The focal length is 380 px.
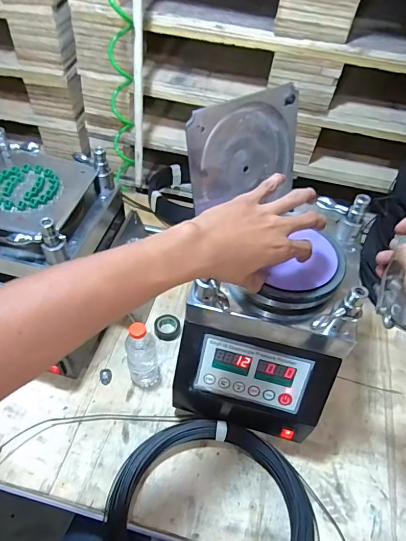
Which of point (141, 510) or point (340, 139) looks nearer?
point (141, 510)

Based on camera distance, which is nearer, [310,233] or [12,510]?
[310,233]

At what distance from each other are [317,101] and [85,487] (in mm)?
892

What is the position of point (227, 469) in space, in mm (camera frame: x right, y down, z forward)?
(40, 326, 568)

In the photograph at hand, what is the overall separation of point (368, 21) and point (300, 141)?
28.3 centimetres

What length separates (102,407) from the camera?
63.0 cm

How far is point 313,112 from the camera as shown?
927 millimetres

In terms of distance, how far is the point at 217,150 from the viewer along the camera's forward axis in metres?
0.52

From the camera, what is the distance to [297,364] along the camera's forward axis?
0.51 metres

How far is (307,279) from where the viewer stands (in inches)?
19.58

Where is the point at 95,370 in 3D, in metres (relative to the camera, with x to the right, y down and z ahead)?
(-0.202, 0.191, 0.672)

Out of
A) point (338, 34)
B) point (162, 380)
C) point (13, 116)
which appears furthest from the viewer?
point (13, 116)

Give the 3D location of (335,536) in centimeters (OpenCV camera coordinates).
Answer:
(19.7, 39.6, 51.2)

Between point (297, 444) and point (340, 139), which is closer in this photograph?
point (297, 444)

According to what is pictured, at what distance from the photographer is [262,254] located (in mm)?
396

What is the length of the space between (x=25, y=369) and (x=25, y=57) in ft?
3.27

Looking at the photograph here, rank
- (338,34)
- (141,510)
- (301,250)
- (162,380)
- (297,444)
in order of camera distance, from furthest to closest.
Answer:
(338,34)
(162,380)
(297,444)
(141,510)
(301,250)

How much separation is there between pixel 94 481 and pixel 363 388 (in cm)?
50.3

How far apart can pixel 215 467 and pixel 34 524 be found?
1.03 meters

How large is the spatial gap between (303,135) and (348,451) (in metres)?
0.71

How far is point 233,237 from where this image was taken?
14.98 inches

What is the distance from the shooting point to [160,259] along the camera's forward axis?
1.098ft

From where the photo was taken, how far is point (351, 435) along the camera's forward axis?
623 mm
